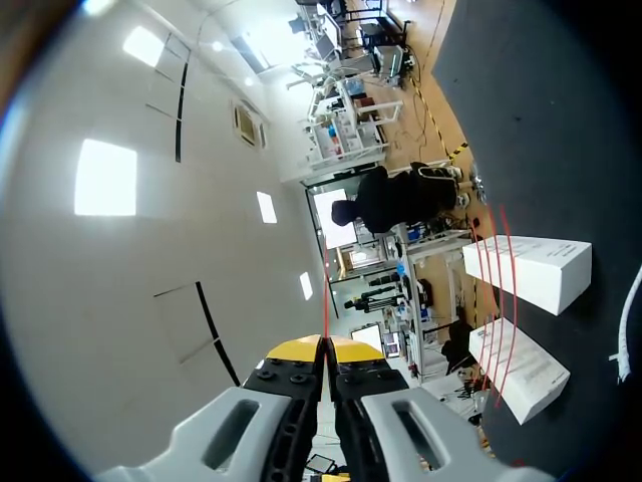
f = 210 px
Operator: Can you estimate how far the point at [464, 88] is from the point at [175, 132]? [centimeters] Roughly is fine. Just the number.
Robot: 253
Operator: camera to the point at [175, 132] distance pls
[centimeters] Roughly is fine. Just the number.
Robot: 162
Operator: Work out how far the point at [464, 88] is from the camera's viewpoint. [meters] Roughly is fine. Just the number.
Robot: 0.29
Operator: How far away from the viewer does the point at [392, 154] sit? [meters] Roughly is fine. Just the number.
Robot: 3.87
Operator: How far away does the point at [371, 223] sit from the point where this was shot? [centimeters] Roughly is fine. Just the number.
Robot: 152
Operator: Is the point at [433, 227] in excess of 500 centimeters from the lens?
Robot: No
